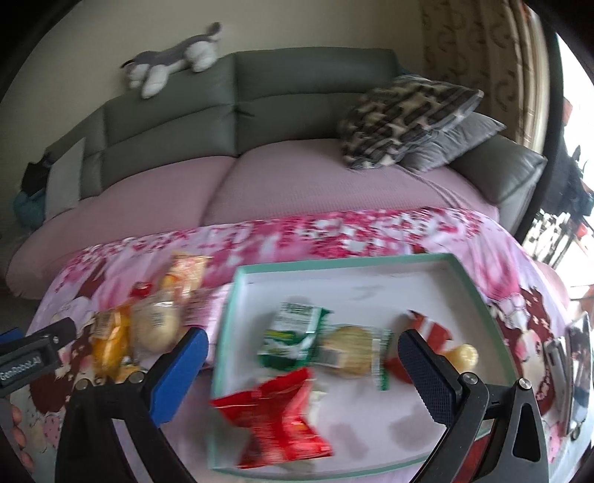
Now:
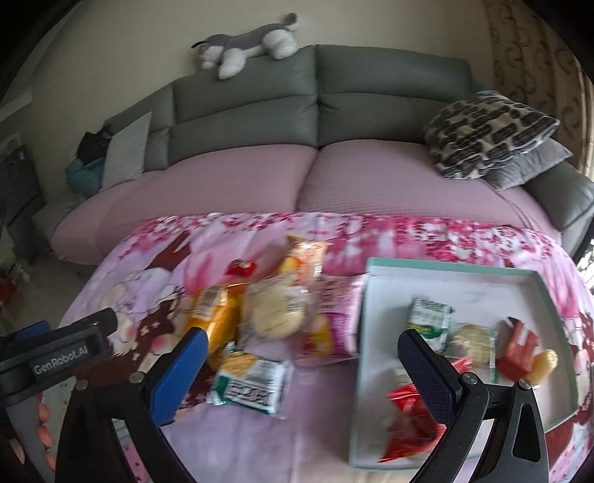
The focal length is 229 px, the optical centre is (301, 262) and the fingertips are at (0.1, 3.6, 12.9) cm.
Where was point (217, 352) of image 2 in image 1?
[112, 366]
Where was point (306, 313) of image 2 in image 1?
[174, 326]
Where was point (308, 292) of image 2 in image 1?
[172, 307]
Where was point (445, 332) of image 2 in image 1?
[310, 337]
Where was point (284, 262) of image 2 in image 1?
[164, 281]
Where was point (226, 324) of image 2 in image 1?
[121, 341]
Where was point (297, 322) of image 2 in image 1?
[169, 335]
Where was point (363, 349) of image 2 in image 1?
[223, 358]
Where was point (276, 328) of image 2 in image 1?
[154, 342]
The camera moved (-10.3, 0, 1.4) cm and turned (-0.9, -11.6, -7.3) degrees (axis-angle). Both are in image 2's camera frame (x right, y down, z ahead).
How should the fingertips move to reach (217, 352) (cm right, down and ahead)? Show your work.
Same point in image 1: (112, 366)
Lens distortion: too large to triangulate
Estimated depth ≈ 21.1 cm
Right of the camera ≈ -8.6 cm
Down from the camera ≈ 9.2 cm
Offset = (right, down, depth) − fingertips = (-8.6, 9.2, 21.1) − (0.1, 3.6, 12.9) = (-8.7, 5.6, 8.2) cm
Between the fingers? no
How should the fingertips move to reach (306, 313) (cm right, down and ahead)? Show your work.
Same point in image 1: (174, 326)
Lens distortion: too large to triangulate
Estimated depth ≈ 22.1 cm
Right of the camera = (x − centre x) × depth / focal length = (306 − 301) × 22.1 / 229 = 0.5 cm
Down from the camera = (y − centre y) × depth / focal length = (313 − 262) × 22.1 / 229 = 4.9 cm
Offset = (right, down, depth) − fingertips = (0.5, 4.9, 22.1) − (0.1, 3.6, 12.9) = (0.4, 1.3, 9.2) cm
Between the fingers? no
